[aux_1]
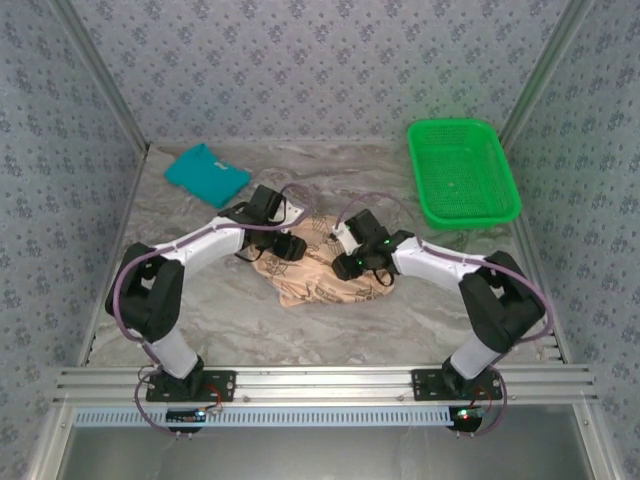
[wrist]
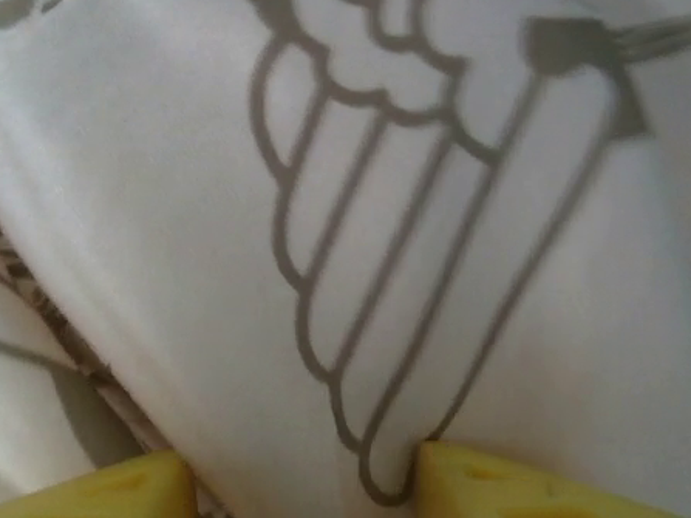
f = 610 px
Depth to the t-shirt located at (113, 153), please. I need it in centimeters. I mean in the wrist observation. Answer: approximately 7.5 centimeters
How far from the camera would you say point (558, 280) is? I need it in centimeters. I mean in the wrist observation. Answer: approximately 9.0 centimeters
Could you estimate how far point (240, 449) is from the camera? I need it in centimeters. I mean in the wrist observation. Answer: approximately 8.6 centimeters
